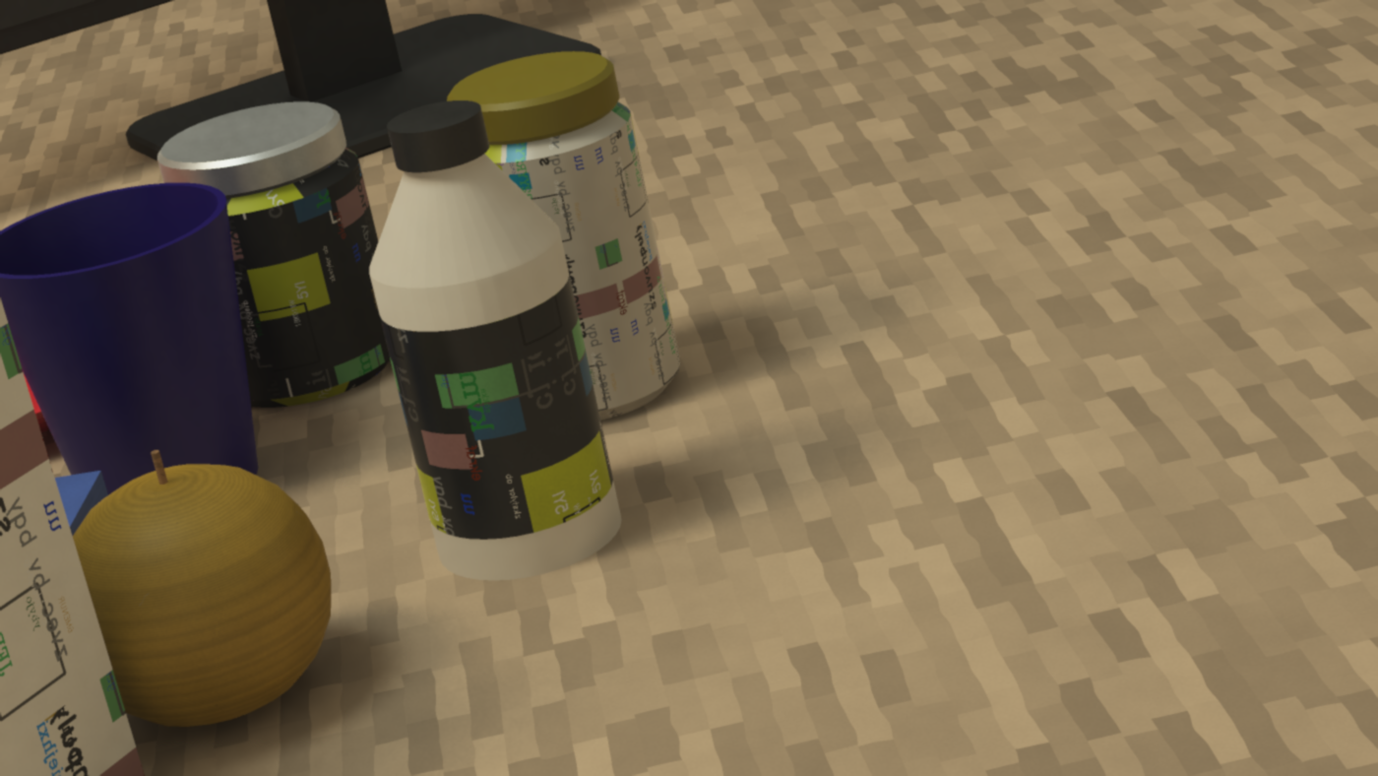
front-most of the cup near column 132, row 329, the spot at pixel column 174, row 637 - the spot at pixel column 174, row 637
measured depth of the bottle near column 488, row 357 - 33.4 inches
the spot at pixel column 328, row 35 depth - 55.9 inches
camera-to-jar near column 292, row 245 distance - 40.4 inches
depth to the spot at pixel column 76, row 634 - 30.1 inches
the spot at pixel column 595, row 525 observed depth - 34.8 inches
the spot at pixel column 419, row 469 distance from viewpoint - 34.8 inches
